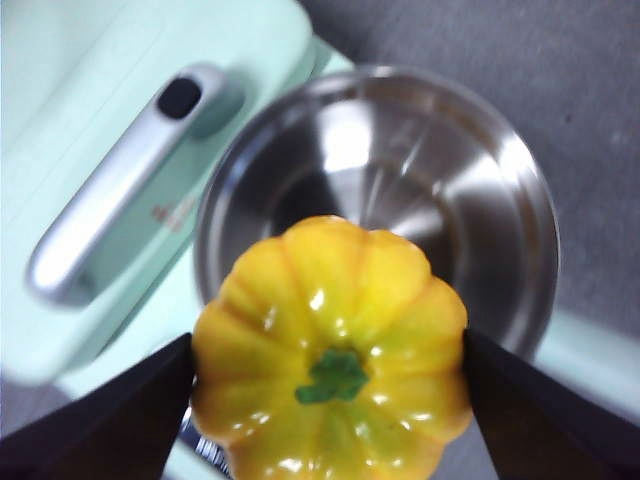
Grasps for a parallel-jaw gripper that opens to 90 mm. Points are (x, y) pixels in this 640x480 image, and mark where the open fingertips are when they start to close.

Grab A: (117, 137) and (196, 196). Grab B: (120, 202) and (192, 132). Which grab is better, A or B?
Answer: A

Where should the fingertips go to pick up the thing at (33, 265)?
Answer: [[97, 158], [190, 207]]

